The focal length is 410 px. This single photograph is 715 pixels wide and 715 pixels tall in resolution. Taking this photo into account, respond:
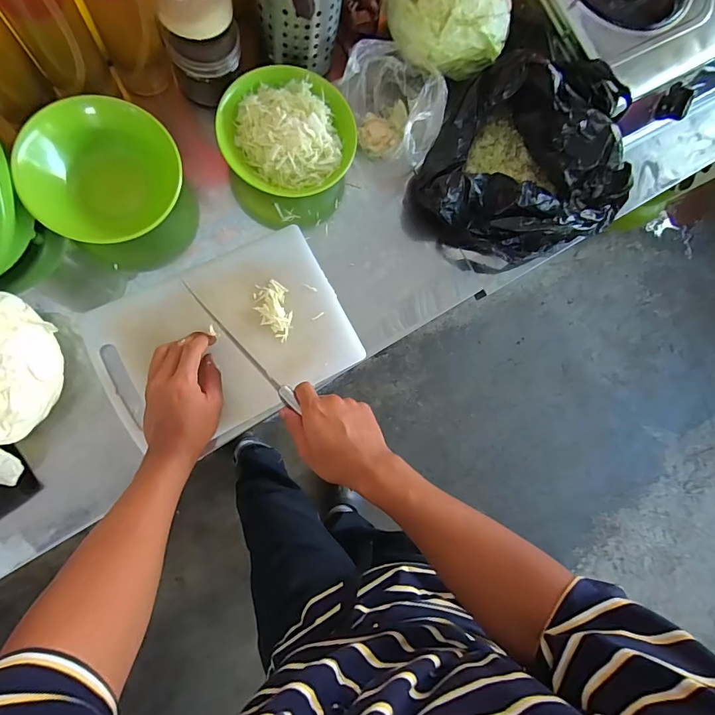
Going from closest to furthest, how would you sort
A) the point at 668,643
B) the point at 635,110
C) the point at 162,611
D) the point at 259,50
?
1. the point at 668,643
2. the point at 259,50
3. the point at 635,110
4. the point at 162,611

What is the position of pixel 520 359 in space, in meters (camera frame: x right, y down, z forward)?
(0.579, 0.008, 1.435)

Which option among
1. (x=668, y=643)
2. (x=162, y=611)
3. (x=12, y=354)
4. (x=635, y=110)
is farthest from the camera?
(x=162, y=611)

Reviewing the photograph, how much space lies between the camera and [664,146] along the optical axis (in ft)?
2.210

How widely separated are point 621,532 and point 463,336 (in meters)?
0.904

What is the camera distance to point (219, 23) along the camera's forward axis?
482mm

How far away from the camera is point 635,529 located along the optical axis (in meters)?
1.456

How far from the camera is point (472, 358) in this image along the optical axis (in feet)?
4.639

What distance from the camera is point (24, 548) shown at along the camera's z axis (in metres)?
0.465

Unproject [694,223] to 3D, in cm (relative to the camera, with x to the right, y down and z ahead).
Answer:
(127.4, -50.7, 153.0)

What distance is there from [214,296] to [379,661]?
0.431m

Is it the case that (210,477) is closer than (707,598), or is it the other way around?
(210,477)

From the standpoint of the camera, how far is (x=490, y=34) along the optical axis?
52.8 cm

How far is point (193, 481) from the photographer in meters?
1.222

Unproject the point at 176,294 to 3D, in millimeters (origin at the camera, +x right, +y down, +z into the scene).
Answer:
(-226, -79, 506)

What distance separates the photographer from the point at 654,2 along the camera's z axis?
0.548 m

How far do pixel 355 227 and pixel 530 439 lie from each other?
1152mm

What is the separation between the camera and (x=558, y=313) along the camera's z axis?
1.470 m

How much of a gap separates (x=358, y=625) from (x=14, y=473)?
422mm

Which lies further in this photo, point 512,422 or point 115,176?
point 512,422

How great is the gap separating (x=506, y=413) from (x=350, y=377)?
0.567 meters

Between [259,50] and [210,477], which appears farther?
[210,477]

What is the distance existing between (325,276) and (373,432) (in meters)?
0.226
